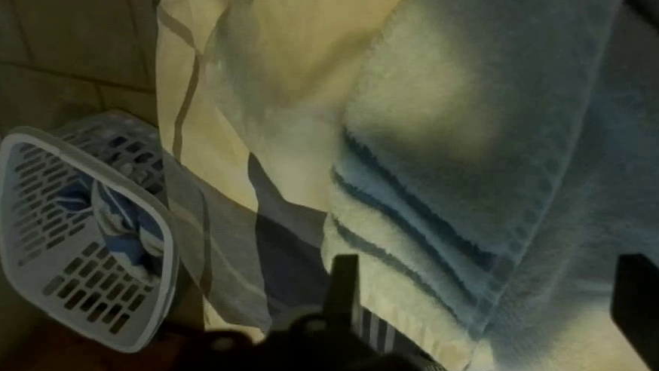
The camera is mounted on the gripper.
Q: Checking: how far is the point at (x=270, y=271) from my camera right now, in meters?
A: 0.356 metres.
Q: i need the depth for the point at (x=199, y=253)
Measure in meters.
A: 0.439 metres.
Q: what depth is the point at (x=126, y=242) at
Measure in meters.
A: 1.369 metres.
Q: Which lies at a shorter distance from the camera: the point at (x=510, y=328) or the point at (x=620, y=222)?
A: The point at (x=620, y=222).
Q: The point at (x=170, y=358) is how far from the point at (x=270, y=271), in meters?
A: 1.327 metres.
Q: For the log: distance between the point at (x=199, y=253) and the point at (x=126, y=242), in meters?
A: 1.008 metres.
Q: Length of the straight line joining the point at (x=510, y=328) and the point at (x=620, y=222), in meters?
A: 0.078 metres.
